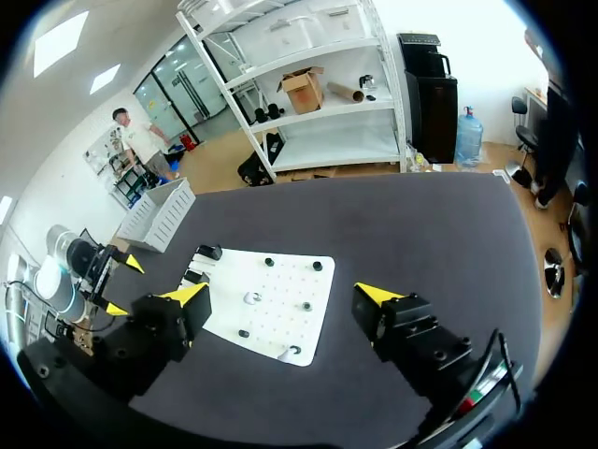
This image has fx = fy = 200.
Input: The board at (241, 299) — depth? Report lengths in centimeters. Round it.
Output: 29
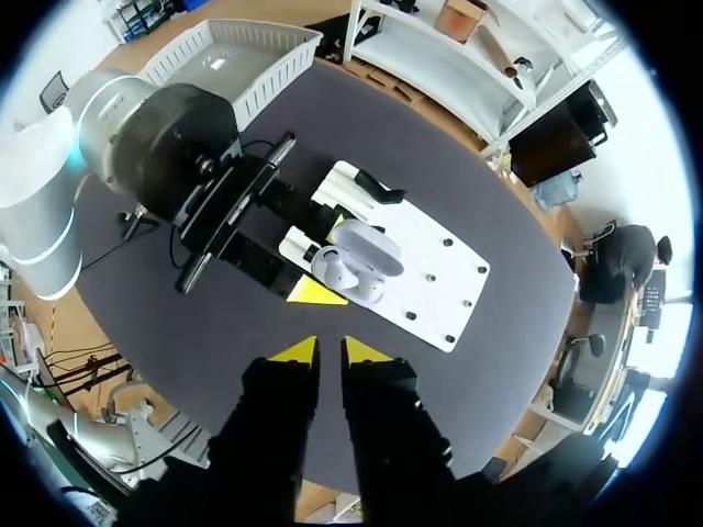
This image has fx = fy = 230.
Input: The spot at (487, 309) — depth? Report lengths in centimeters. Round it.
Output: 32
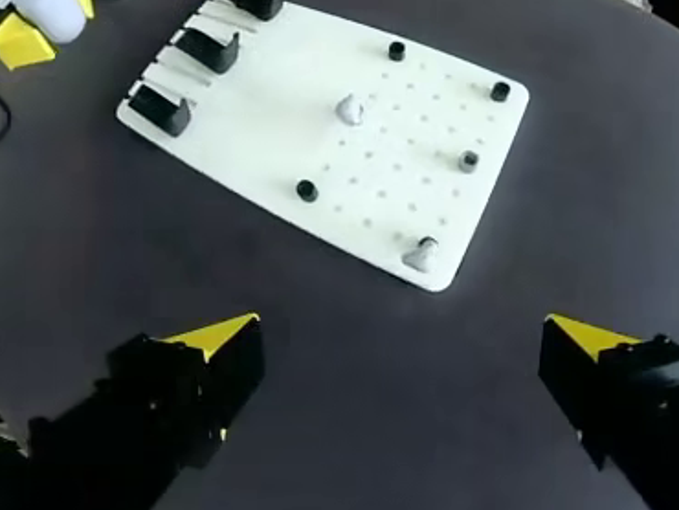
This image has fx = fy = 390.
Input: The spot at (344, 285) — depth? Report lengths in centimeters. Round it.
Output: 23
